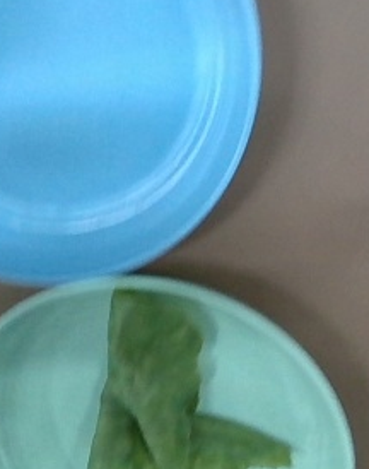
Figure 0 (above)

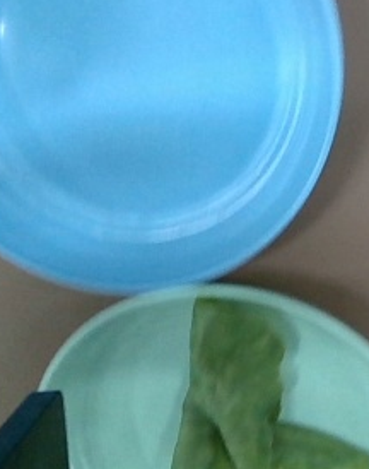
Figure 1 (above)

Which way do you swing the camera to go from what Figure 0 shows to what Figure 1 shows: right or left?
Left.
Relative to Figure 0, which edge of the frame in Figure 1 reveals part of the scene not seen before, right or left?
Left.
